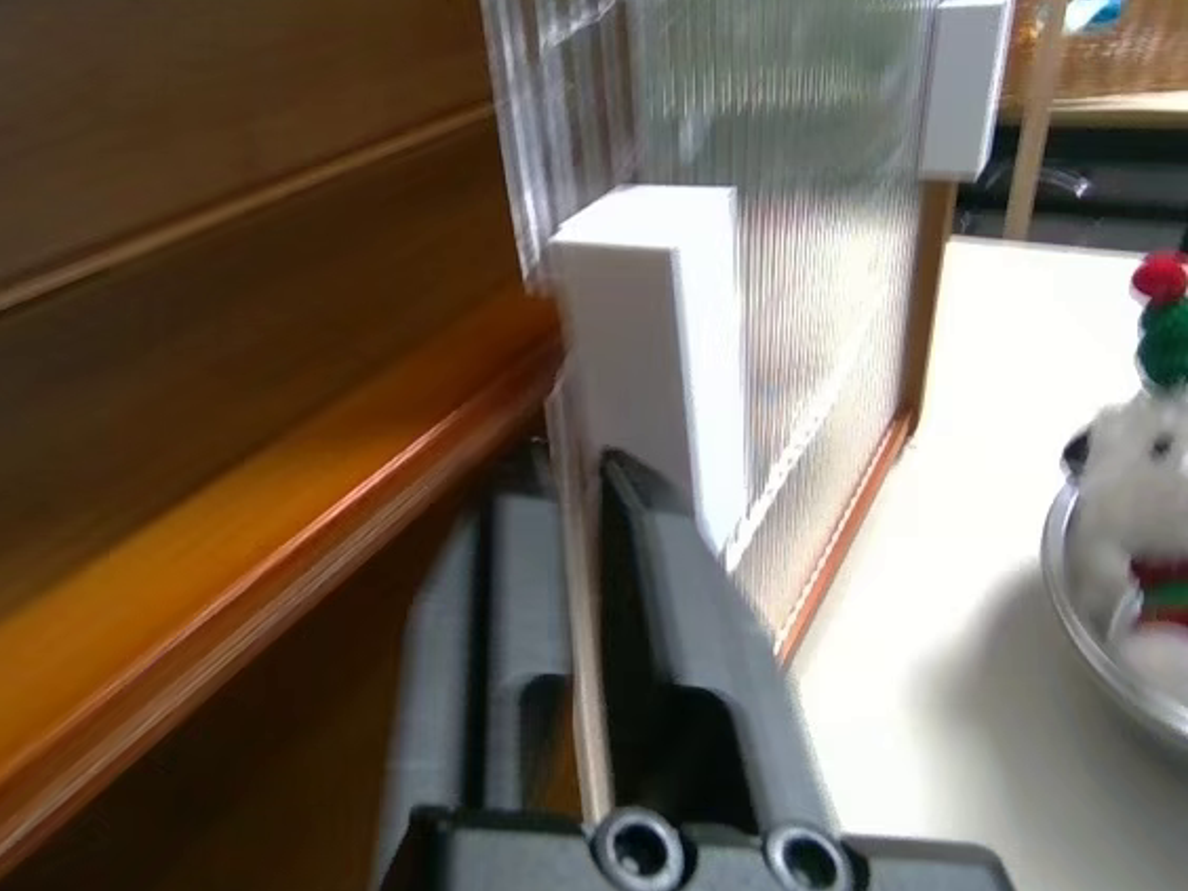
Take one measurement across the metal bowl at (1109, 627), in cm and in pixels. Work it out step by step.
Actual size ≈ 2.0 cm
Opposite edges: (1075, 645), (1135, 615)
Size in pixels = sqrt((1135 - 1075)^2 + (645 - 615)^2) = 67 px
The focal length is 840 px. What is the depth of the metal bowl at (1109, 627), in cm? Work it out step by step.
Distance from the camera = focal length * actual size / size in pixels = 840 * 2.0 / 67 = 25.1 cm
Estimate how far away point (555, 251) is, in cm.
10.3
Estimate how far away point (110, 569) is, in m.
0.098
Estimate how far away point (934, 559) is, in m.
0.334
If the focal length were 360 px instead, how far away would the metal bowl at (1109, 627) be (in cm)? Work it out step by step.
Distance from the camera = focal length * actual size / size in pixels = 360 * 2.0 / 67 = 10.7 cm
